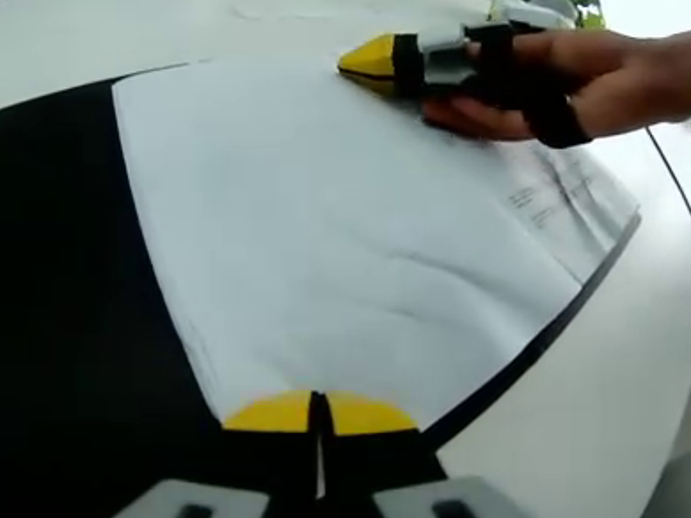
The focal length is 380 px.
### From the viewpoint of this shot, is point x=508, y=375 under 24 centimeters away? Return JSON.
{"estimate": true}

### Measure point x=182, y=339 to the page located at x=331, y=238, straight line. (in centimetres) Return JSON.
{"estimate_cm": 8.1}

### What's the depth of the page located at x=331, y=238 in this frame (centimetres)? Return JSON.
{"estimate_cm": 17.3}

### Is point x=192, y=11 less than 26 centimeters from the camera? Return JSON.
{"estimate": false}

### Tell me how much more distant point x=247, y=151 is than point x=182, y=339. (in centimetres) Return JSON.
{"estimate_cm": 7.4}

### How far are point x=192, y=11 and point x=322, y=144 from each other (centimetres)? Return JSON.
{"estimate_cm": 33.9}

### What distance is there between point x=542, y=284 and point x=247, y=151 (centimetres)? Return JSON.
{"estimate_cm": 17.9}

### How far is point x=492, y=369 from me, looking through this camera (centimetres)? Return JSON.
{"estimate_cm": 14.7}

